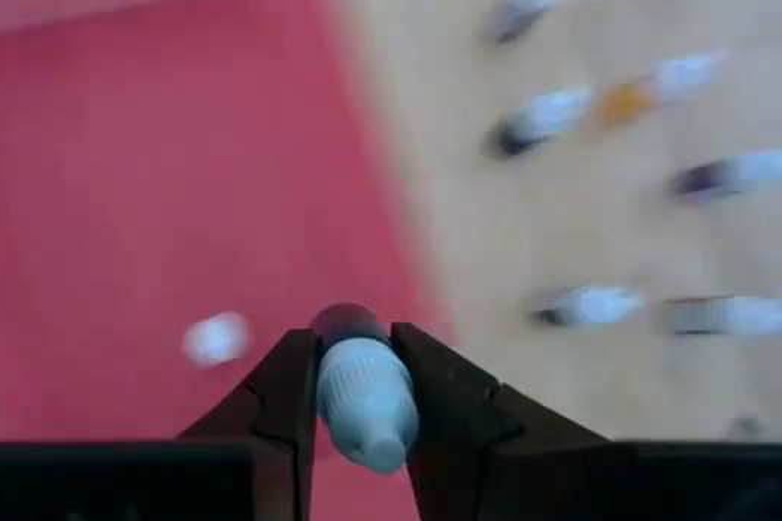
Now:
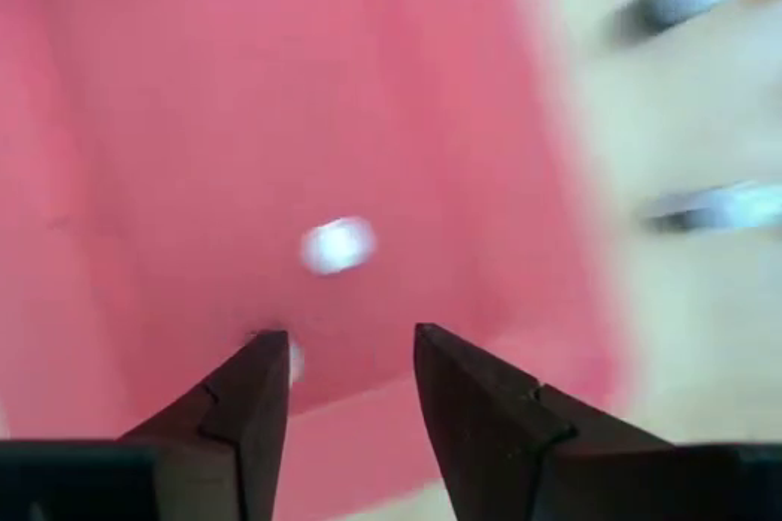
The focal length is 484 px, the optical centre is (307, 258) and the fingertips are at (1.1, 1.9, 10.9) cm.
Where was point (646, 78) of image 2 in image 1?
[517, 188]
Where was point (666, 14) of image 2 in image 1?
[525, 136]
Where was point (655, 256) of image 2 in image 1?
[539, 347]
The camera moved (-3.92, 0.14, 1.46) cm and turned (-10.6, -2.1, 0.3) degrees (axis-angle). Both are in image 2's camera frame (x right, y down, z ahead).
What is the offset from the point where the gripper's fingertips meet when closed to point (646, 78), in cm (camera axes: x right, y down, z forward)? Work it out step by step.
Match in image 1: (517, 188)
Lens distortion: small
With the camera's turn undone = (517, 188) rotated by (10.6, 2.1, -0.3) degrees = (548, 90)
Parallax in x = 548 - 646 = -98 px
Pixels from centre = 548 - 307 = 241 px
Depth = (focal length · move right - pixels from centre · move ahead) / parallax = (484 · (-3.92) - 241 · 1.46) / (-98) = (-1897.28 - 351.86) / (-98) = -2249.14 / (-98) = 23.0 cm
Right of the camera ≈ 16.4 cm
Down from the camera ≈ -8.7 cm
From the fingertips = (right, down, depth) - fingertips = (16.4, -8.7, 23.0) - (1.1, 1.9, 10.9) = (15.3, -10.6, 12.1) cm
Would closing now pinch that exact spot? no
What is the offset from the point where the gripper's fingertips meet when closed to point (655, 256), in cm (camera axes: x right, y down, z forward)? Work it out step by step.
Match in image 1: (539, 347)
Lens distortion: small
With the camera's turn undone = (539, 347) rotated by (10.6, 2.1, -0.3) degrees = (557, 256)
Parallax in x = 557 - 655 = -98 px
Pixels from centre = 557 - 307 = 250 px
Depth = (focal length · move right - pixels from centre · move ahead) / parallax = (484 · (-3.92) - 250 · 1.46) / (-98) = (-1897.28 - 365) / (-98) = -2262.28 / (-98) = 23.1 cm
Right of the camera ≈ 16.9 cm
Down from the camera ≈ -0.1 cm
From the fingertips = (right, down, depth) - fingertips = (16.9, -0.1, 23.1) - (1.1, 1.9, 10.9) = (15.8, -2.0, 12.2) cm
Would closing now pinch that exact spot? no
